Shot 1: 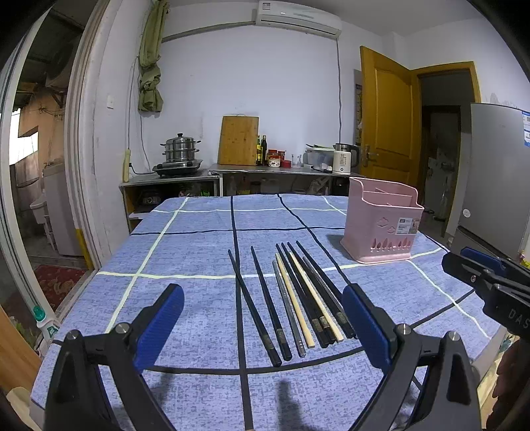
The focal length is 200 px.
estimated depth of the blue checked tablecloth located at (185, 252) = 347 mm
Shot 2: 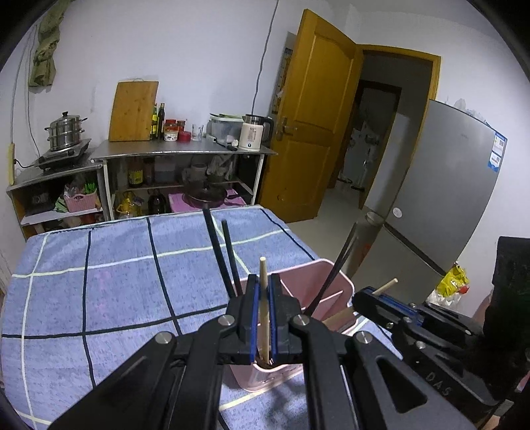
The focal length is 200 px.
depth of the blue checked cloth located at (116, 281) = 296 mm
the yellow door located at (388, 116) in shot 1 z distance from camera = 1357 mm
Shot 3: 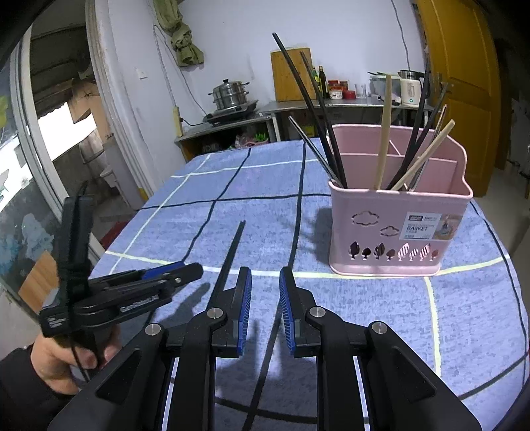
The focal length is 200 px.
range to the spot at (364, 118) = 1281 mm
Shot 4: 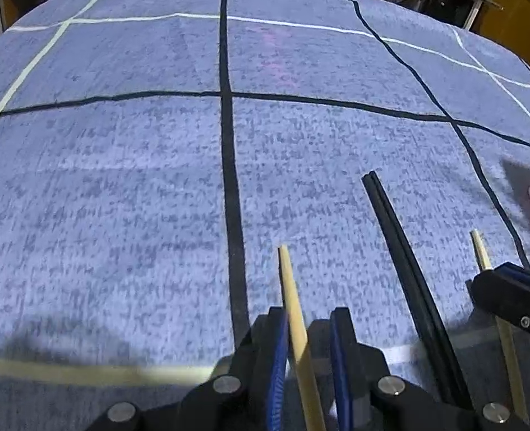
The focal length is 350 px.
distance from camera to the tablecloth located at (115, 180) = 153 mm
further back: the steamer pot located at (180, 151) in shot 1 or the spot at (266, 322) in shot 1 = The steamer pot located at (180, 151) in shot 1
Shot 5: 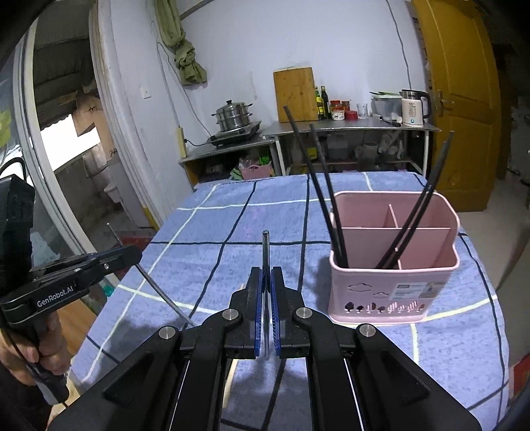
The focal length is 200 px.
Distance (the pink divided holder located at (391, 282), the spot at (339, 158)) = 1456 mm
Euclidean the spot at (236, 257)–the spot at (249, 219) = 122 mm
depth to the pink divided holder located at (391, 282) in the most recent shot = 165 mm
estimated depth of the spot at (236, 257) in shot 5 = 381 mm
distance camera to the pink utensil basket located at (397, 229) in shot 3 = 157 mm
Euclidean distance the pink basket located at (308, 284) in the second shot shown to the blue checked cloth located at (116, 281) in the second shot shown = 335 mm
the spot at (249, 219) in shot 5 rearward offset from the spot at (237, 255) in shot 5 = 89 mm
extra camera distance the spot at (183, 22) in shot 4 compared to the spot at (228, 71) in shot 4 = 52 mm
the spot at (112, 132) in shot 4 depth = 172 mm
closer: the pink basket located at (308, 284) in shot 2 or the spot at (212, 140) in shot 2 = The pink basket located at (308, 284) in shot 2
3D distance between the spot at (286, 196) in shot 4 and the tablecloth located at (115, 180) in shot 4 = 82 mm
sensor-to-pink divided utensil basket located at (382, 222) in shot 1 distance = 304 mm
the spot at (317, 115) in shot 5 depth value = 1328 mm
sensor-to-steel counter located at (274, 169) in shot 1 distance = 1432 mm
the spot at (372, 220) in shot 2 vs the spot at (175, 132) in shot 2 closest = The spot at (175, 132) in shot 2
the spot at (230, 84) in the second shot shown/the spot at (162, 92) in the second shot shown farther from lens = The spot at (230, 84) in the second shot shown
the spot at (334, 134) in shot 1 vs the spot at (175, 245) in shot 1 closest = The spot at (175, 245) in shot 1
